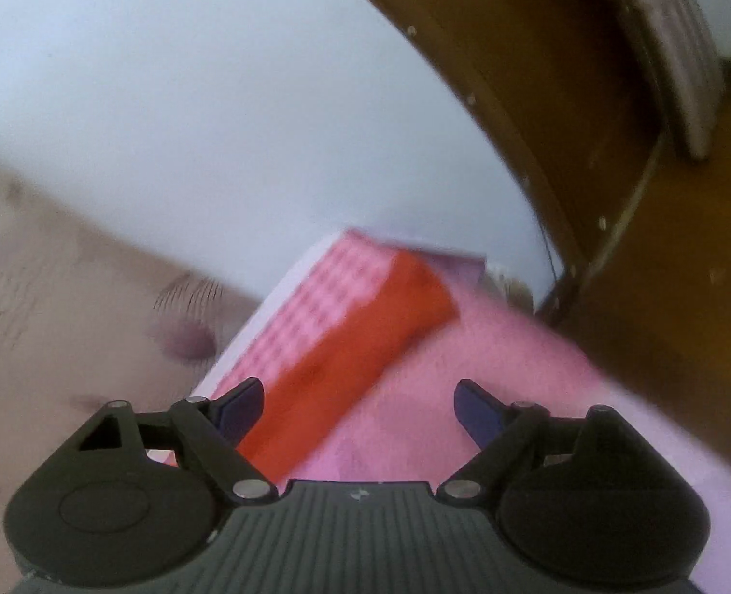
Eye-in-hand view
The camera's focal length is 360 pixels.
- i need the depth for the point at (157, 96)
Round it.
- Roughly 30 cm.
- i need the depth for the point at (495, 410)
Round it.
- Roughly 10 cm.
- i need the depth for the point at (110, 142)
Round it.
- Roughly 30 cm.
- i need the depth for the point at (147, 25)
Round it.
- Roughly 26 cm.
